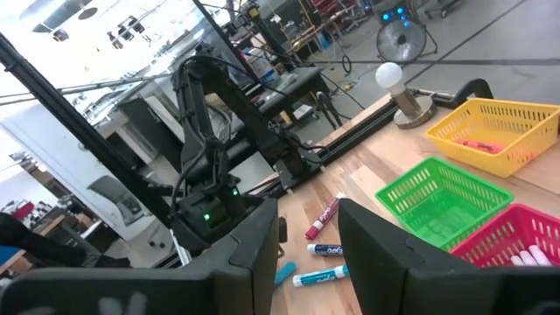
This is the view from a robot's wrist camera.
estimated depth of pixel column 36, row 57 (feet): 10.9
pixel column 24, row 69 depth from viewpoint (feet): 2.0
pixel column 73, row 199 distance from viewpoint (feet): 12.3
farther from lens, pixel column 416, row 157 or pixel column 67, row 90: pixel column 67, row 90
